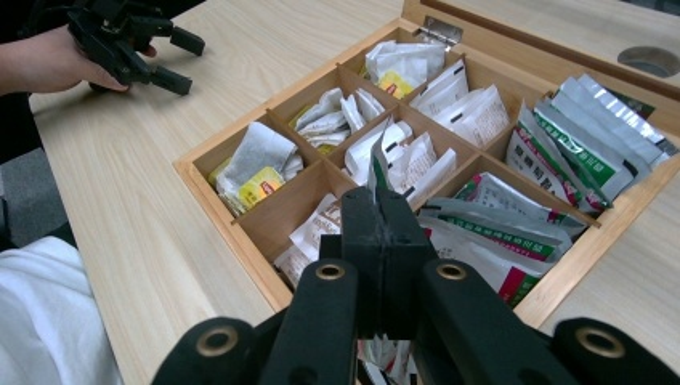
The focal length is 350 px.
What's the distance from my viewpoint to the sachets at (554, 151), in inches? No need to be exact. Answer in a sentence. Answer: Its depth is about 7 inches.
So how far away from us is the spot at pixel (143, 297) in this picture, in inches? No need to be exact. Tell me briefly. Answer: Roughly 11 inches from the viewpoint.
Could you estimate how far the spot at pixel (584, 247) is from the camera, in inches? No need to be exact. Tell me briefly. Answer: 7 inches.
